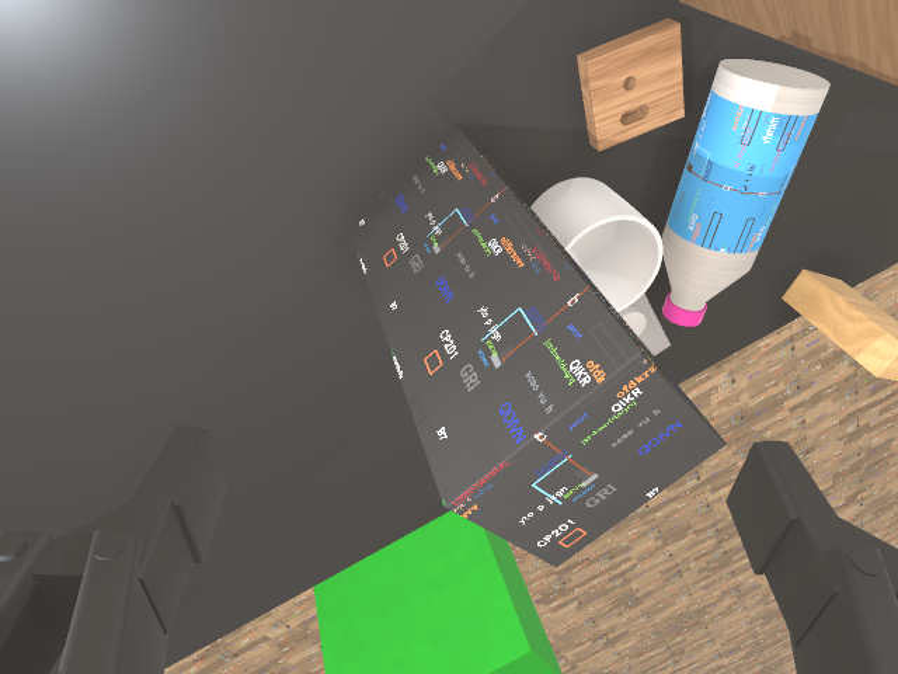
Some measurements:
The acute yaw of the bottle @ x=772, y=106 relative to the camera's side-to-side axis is 84 degrees.
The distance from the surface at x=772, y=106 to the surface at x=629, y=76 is 3.3 in.
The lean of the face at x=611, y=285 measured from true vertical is 1 degree.
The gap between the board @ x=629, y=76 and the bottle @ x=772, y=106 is 0.4 in.
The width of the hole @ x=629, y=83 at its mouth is 0.3 in.
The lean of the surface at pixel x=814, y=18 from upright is 0 degrees.
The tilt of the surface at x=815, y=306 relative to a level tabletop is 90 degrees.
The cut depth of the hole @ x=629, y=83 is 0.4 in.
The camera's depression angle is 49 degrees.
